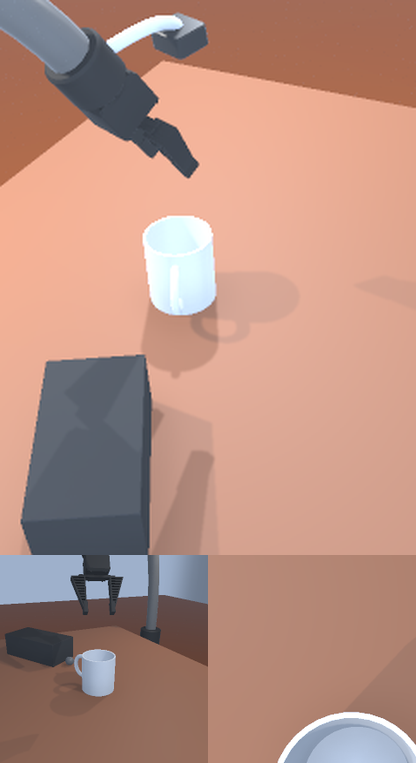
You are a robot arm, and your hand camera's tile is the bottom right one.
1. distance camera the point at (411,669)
About 31.9 centimeters
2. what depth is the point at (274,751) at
About 32.0 centimeters
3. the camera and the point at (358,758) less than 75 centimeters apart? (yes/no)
Yes
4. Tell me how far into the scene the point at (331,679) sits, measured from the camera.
About 32.5 centimeters
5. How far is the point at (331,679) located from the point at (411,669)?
About 5.9 centimeters
